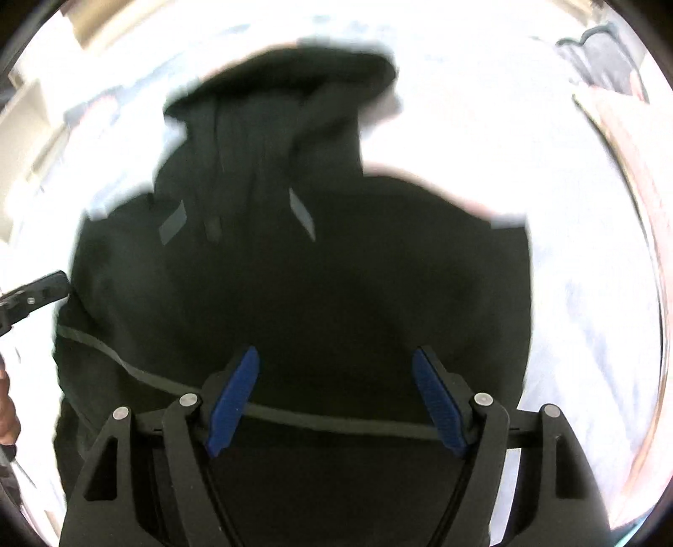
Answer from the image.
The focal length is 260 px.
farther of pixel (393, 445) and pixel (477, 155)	Pixel (477, 155)
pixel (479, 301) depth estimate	160 mm
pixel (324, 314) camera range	174 mm
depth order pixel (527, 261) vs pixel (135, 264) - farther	Pixel (135, 264)
